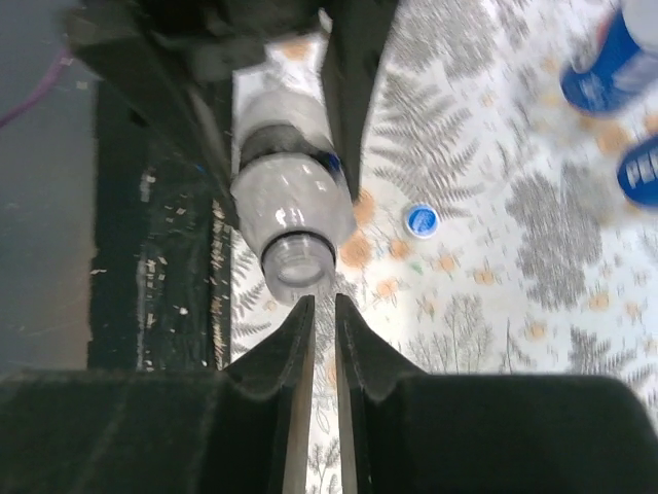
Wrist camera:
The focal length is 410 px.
estimated width of the blue bottle cap: 28 mm
